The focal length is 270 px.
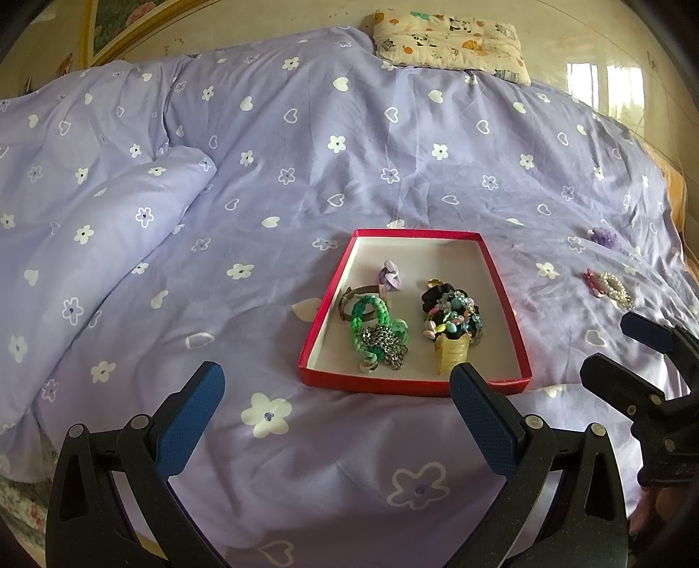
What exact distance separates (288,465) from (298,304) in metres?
0.203

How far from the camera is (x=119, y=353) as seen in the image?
0.861 feet

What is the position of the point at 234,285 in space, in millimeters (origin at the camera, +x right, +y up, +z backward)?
(-148, 3, -372)

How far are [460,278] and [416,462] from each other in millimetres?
264

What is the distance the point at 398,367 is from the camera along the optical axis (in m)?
0.248

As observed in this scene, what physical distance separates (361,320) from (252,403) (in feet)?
0.477

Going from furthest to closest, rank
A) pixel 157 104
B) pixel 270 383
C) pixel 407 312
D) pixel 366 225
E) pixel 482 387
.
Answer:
pixel 157 104
pixel 366 225
pixel 407 312
pixel 270 383
pixel 482 387

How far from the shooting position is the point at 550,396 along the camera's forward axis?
152mm

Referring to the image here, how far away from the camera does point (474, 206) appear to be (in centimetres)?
48.8

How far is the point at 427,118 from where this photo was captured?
0.521 meters

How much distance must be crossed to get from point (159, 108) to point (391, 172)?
0.713 metres

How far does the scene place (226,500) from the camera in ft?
0.467

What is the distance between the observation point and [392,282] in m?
0.344

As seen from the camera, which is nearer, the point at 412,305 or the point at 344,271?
the point at 412,305

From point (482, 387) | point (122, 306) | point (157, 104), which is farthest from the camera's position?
point (157, 104)

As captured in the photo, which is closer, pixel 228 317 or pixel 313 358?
pixel 313 358

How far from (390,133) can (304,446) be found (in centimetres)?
60.1

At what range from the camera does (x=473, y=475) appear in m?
0.128

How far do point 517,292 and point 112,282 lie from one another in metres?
0.656

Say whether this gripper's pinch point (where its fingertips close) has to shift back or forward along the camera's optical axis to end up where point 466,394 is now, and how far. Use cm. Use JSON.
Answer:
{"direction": "back", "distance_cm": 4.0}

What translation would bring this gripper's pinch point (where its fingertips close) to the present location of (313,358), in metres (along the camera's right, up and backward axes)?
(-0.023, -0.035, -0.131)

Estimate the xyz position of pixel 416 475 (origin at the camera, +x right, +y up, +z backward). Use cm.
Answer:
(5.2, -12.4, -14.2)

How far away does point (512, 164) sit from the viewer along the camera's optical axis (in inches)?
20.38

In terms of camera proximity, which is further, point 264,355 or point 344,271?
point 344,271

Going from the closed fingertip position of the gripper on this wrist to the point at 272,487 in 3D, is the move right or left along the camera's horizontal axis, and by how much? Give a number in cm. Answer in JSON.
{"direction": "left", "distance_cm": 4.6}

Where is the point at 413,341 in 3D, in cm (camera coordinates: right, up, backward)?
(8.1, -5.7, -27.4)

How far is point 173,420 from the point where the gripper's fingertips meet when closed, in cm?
8.4
